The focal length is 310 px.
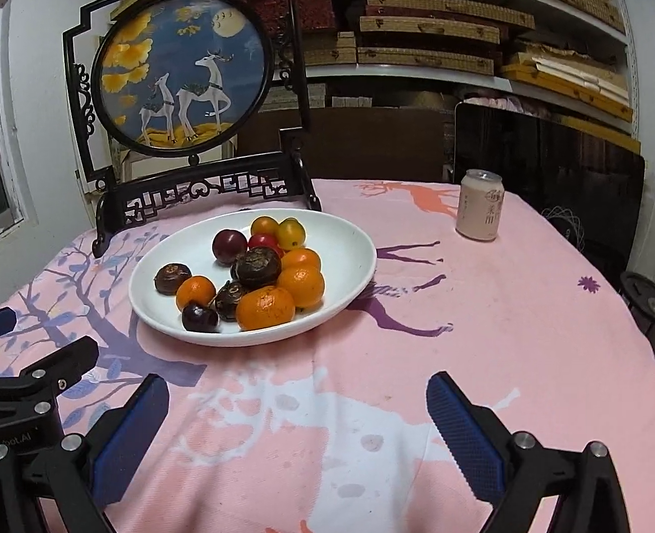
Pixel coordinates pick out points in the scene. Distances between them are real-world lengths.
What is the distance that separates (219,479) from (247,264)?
0.564 feet

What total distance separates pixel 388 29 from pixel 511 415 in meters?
1.20

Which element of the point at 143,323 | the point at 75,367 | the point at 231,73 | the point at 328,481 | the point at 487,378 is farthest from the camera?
the point at 231,73

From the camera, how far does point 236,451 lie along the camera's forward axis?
0.527ft

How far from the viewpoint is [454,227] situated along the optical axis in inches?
17.36

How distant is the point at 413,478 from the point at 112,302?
1.128 feet

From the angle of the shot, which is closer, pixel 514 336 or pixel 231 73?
pixel 514 336

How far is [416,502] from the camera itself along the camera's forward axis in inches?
5.09

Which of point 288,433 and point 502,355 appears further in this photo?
point 502,355

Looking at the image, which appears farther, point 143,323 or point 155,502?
point 143,323

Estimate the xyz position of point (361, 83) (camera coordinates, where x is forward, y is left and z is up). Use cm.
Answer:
(108.6, -14.9, 73.3)

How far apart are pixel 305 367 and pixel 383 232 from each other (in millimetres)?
248

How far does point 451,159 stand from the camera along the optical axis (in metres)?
1.07

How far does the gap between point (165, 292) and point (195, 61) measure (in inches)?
14.82

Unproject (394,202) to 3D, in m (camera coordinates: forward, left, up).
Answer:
(0.528, -0.119, 0.113)

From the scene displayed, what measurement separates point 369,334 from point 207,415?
143 millimetres

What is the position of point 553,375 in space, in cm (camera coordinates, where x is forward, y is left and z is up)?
(19.3, -18.9, -8.4)

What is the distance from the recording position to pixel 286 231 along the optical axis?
354 mm

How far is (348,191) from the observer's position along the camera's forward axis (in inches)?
22.76

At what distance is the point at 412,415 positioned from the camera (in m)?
0.18

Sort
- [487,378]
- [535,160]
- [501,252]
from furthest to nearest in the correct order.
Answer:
1. [535,160]
2. [501,252]
3. [487,378]

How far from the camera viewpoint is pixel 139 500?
0.390ft

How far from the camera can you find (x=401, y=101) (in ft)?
3.58
